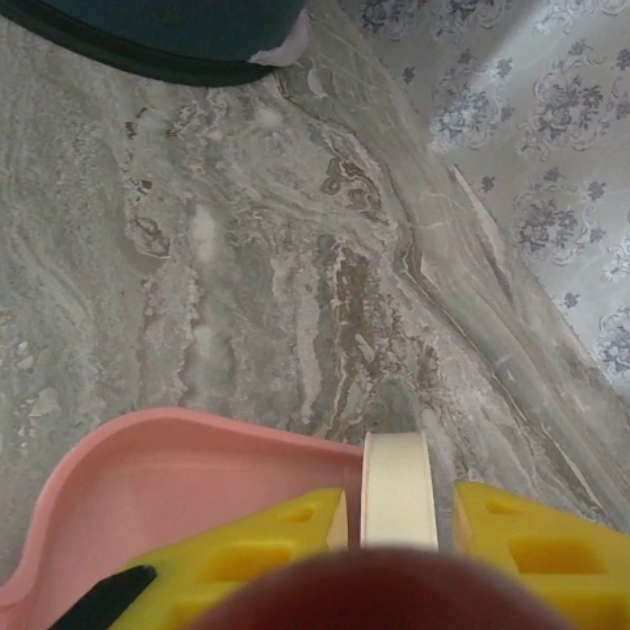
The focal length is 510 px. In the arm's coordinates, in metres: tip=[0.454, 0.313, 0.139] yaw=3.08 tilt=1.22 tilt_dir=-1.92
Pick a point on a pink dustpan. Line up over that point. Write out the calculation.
Pink dustpan: pixel (156, 478)
Going straight down, the gripper lands at: (187, 607)
Offset right in the image ~ -0.020 m
Offset up in the image ~ 0.039 m
Image right, in the arm's axes = (cos(yaw), sin(yaw)) = (cos(3.08), sin(3.08)) = (-0.998, 0.062)
Image up, in the arm's axes = (-sin(yaw), cos(yaw)) = (-0.062, -0.998)
Move = offset right * image right + offset up * image up = -0.020 * (-0.998, 0.062) + 0.039 * (-0.062, -0.998) = (0.018, -0.040) m
New position = tip + move = (0.454, 0.313) + (0.018, -0.040) = (0.472, 0.273) m
Length of the move = sqrt(0.018**2 + (-0.040)**2) = 0.044 m
Already lined up (within 0.02 m)? 0.044 >= 0.02, so no
